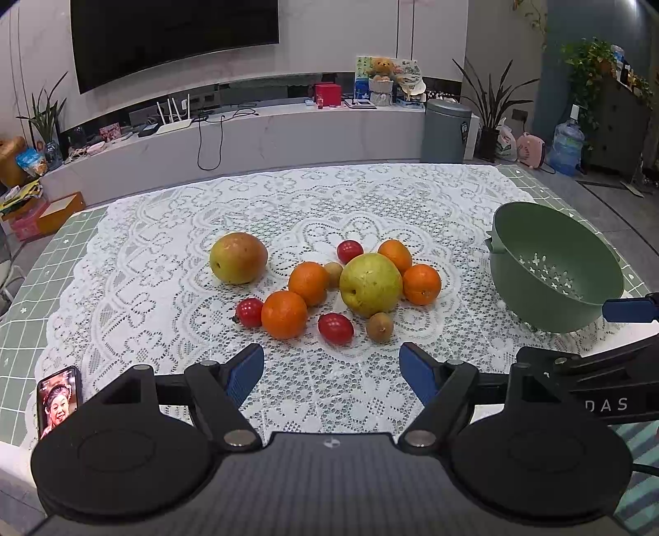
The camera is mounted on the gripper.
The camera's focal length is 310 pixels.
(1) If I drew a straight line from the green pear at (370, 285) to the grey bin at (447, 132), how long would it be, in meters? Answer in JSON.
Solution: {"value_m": 1.437}
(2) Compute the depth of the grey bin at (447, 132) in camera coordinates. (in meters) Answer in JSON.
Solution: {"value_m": 1.378}
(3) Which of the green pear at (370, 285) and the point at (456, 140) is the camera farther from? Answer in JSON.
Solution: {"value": "point at (456, 140)"}
